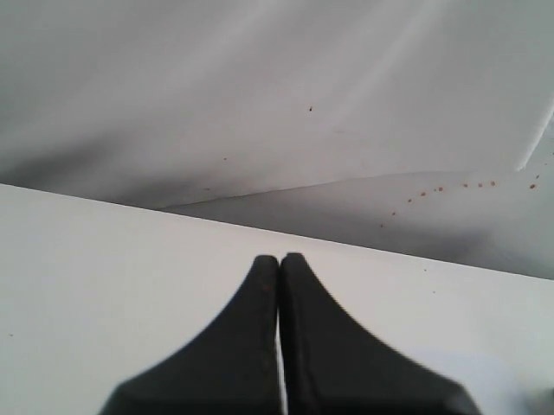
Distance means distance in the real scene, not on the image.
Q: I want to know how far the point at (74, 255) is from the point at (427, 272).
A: around 0.528 m
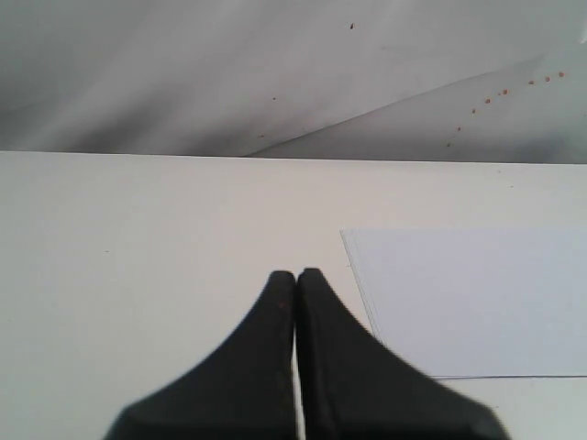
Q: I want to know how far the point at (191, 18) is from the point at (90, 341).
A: around 0.494 m
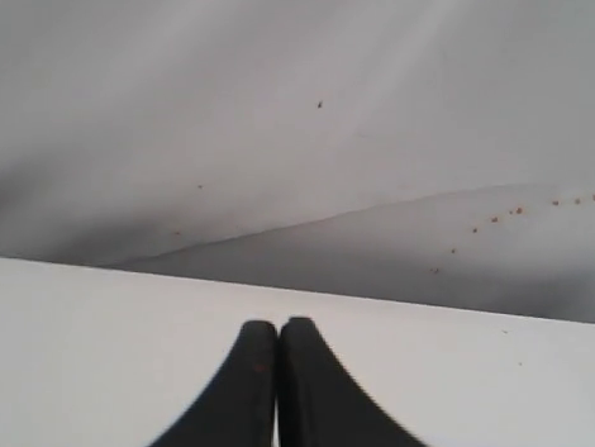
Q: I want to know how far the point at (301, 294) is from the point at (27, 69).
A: around 0.373 m
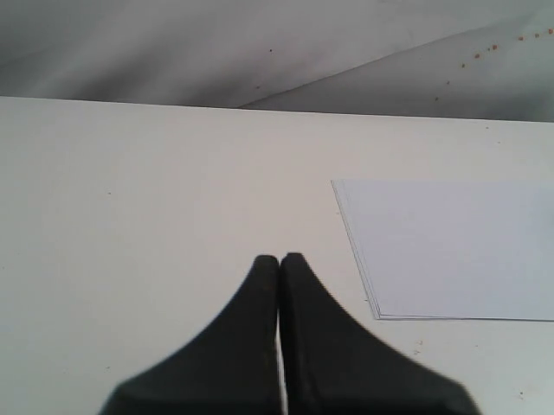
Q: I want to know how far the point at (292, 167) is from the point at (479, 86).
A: around 0.453 m
